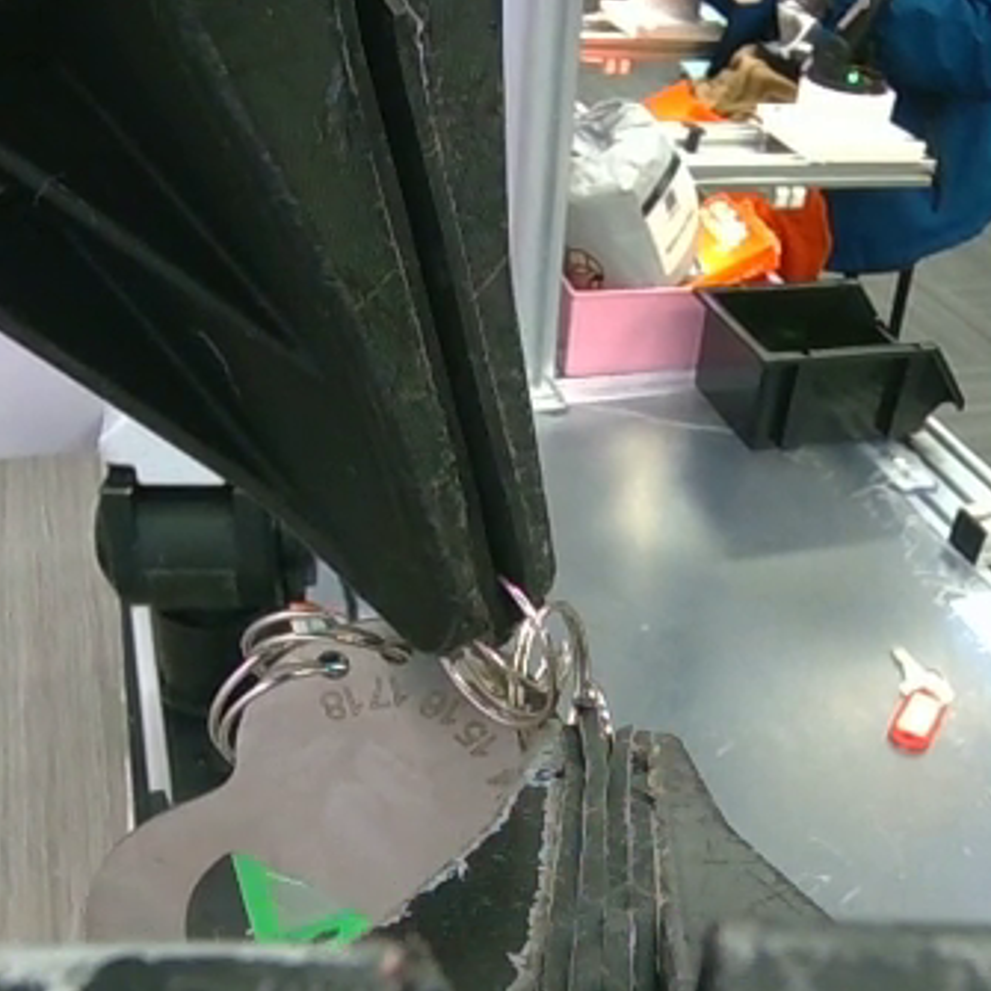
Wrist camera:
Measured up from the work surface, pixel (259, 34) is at 39.6 cm.
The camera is 42.3 cm above the work surface.
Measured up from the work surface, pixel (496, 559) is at 34.1 cm.
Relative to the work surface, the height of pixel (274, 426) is 35.2 cm.
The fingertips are 31.5 cm off the work surface.
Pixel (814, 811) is 0.0 cm above the work surface.
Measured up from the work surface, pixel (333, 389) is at 36.2 cm.
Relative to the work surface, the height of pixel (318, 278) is 37.5 cm.
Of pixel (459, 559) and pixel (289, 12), pixel (289, 12) is higher.
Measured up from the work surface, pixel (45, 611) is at 0.0 cm.
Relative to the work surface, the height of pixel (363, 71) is 39.2 cm.
